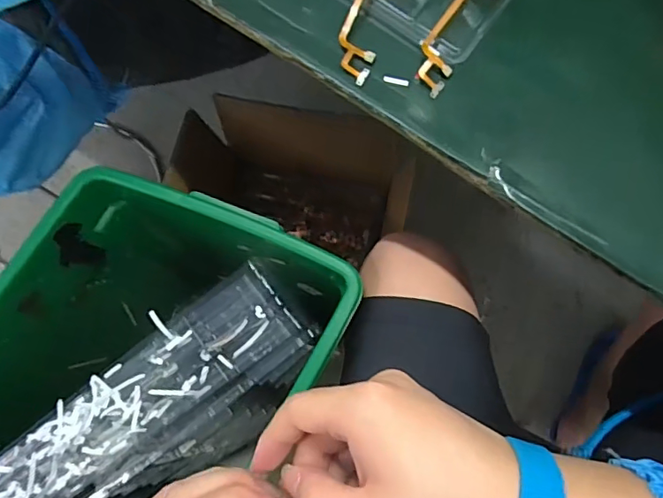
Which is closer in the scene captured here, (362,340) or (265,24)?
(265,24)

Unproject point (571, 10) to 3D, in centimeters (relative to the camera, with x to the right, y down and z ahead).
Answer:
(18.6, -18.5, 38.8)

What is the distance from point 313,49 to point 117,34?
542 mm

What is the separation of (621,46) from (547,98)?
7.2 cm

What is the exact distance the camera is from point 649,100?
0.364m

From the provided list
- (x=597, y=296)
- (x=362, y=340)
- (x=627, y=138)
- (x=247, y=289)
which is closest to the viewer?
(x=627, y=138)

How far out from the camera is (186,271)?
2.509 feet

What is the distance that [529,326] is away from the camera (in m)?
1.059

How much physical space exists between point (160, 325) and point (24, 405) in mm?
228

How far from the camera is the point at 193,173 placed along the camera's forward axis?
3.026ft

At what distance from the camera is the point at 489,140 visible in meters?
0.366

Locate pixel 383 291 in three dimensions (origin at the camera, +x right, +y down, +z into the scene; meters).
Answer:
(0.051, 0.041, 0.500)

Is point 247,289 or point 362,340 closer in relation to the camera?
point 362,340

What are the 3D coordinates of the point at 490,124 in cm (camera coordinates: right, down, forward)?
(11.6, -9.1, 37.1)

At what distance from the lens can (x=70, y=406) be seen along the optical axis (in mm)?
526

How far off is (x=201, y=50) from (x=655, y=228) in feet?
2.584

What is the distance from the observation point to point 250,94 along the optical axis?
1.223 metres

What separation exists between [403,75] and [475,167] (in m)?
0.087

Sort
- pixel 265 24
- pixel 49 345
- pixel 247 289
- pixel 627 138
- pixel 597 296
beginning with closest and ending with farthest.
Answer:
pixel 627 138, pixel 265 24, pixel 247 289, pixel 49 345, pixel 597 296

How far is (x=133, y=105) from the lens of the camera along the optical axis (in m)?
1.181

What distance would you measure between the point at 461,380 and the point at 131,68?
690 millimetres

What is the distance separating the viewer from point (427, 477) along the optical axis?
20.6 centimetres

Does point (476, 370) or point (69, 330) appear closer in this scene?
point (476, 370)
